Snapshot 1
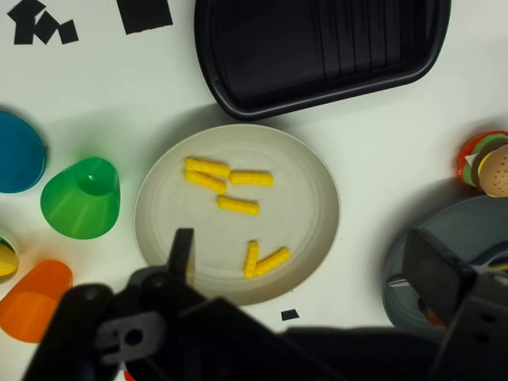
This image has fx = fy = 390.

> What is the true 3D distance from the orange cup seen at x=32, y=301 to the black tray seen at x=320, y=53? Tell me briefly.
Best guess: 42.3 cm.
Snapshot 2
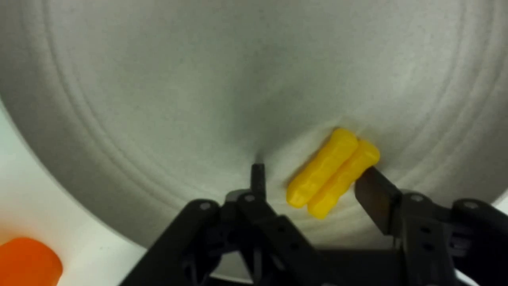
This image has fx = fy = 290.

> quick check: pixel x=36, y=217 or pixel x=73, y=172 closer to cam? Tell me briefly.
Going with pixel x=73, y=172.
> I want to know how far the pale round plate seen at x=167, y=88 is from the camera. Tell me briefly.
It's roughly 14.9 cm from the lens.
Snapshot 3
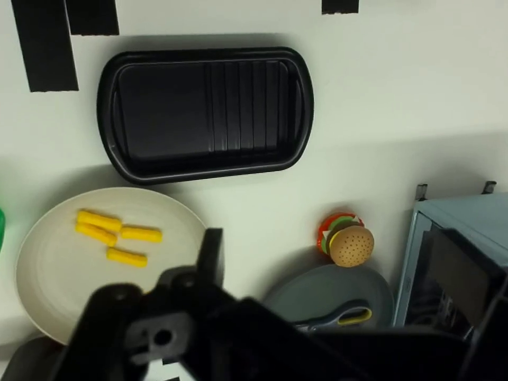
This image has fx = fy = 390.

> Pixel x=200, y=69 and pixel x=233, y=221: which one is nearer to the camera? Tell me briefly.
I'd say pixel x=200, y=69.
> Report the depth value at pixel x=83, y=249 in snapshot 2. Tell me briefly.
22.7 cm.
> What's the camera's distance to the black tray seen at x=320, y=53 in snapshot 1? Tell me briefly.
Approximately 42.3 cm.
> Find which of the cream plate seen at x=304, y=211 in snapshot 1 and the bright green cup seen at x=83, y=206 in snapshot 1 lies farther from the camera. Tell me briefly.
Farther: the cream plate
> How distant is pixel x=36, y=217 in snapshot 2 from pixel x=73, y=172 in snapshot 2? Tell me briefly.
Looks like 10.2 cm.
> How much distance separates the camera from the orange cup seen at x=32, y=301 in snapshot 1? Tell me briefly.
42.3 cm.
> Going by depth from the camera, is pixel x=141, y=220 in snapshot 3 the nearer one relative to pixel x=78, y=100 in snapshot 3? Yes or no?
no
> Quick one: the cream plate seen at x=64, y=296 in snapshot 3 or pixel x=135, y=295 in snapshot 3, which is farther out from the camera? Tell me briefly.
The cream plate seen at x=64, y=296 in snapshot 3.
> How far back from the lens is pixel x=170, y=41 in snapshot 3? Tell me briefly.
Estimated at 43.5 cm.
